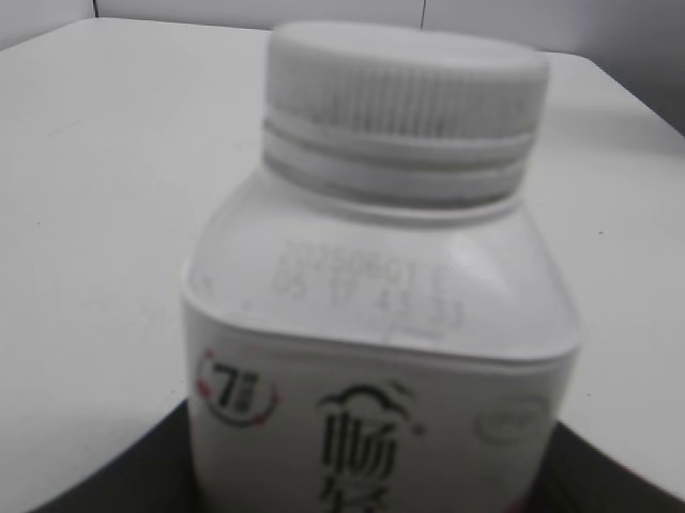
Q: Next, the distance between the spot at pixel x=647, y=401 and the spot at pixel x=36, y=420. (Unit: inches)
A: approx. 7.9 in
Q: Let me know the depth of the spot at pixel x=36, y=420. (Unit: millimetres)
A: approx. 163 mm
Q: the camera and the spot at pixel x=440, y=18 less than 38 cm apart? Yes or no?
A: no
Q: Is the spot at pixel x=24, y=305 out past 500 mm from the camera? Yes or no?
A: no
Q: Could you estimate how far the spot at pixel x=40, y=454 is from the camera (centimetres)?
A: approx. 15.3 cm
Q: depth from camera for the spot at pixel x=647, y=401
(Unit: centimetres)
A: approx. 18.4 cm
